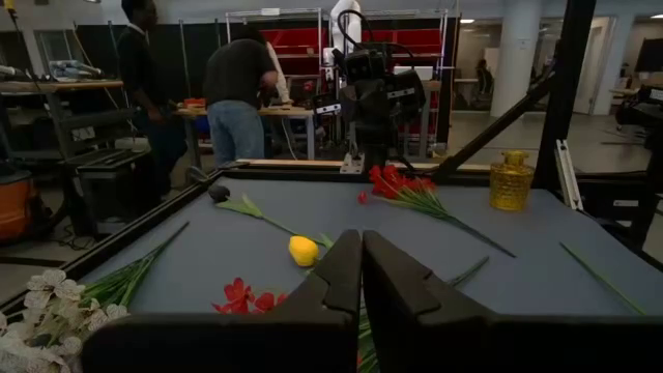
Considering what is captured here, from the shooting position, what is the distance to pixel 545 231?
1.735 feet

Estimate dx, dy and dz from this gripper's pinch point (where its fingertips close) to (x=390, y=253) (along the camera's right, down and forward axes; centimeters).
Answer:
(0.4, -0.3, -2.3)

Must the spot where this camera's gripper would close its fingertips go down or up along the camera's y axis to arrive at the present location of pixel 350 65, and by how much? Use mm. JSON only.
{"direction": "up", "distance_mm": 232}

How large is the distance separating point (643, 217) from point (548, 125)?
0.28 metres

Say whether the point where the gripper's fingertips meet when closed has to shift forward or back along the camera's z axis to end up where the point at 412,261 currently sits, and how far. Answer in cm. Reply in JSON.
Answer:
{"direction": "back", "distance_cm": 2.8}

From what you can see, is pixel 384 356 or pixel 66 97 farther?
pixel 66 97

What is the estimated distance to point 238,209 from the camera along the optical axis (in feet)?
2.03

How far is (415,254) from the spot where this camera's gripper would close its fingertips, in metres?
0.38

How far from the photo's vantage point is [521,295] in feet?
1.25

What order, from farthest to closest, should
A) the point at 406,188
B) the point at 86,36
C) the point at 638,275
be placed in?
the point at 86,36
the point at 406,188
the point at 638,275

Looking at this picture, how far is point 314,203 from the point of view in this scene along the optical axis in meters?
0.65

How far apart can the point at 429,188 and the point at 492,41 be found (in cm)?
492.7

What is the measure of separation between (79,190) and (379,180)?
2397mm

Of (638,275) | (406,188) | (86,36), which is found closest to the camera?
(638,275)

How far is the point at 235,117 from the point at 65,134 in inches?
84.59

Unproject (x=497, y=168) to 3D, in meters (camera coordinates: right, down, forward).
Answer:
(0.308, -0.040, 0.628)

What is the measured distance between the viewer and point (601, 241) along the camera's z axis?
497mm

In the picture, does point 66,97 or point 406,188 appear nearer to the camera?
point 406,188

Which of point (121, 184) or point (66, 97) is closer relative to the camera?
point (121, 184)

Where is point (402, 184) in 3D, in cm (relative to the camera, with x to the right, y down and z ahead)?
(13.7, -0.9, 67.1)

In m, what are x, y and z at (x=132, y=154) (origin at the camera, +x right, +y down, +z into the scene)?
(-1.489, -0.256, 2.460)

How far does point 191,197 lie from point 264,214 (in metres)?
0.19

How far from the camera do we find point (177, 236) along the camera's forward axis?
0.53 meters

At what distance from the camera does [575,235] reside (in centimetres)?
51.6

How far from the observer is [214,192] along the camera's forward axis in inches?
25.66

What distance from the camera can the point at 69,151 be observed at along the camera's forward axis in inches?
122.07

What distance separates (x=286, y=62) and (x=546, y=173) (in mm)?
4043
